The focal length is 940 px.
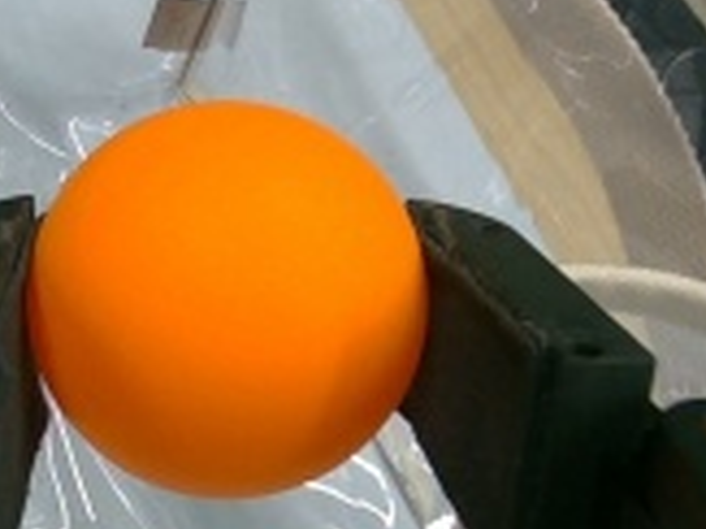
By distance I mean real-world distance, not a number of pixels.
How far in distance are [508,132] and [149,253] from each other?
0.377 m

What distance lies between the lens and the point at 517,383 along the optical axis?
78mm

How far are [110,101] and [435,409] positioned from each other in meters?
0.291

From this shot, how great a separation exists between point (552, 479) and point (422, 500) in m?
0.264

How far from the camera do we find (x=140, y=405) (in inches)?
3.16

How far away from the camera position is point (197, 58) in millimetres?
357

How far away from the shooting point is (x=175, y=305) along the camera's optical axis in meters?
0.079

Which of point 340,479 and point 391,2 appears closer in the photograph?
point 340,479

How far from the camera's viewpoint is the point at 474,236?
0.316 feet

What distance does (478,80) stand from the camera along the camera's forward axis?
1.481ft

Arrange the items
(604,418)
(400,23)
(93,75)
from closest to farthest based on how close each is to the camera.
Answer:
(604,418) → (93,75) → (400,23)

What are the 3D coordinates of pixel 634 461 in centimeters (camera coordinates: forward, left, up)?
(7.8, -2.0, -1.5)

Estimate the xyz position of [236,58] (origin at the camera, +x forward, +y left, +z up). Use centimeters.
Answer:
(39.3, 4.9, 8.7)

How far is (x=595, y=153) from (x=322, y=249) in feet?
0.489

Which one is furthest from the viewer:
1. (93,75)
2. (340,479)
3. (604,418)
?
(93,75)

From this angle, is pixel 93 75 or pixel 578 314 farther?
pixel 93 75

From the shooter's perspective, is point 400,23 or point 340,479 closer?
point 340,479

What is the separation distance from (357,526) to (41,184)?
15.8 cm

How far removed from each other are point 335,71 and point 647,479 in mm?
355

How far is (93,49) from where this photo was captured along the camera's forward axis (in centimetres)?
36.1

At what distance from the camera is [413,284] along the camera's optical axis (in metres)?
0.091

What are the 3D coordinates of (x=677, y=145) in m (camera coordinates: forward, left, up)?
(0.203, -0.062, 0.024)

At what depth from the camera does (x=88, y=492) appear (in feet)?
0.940
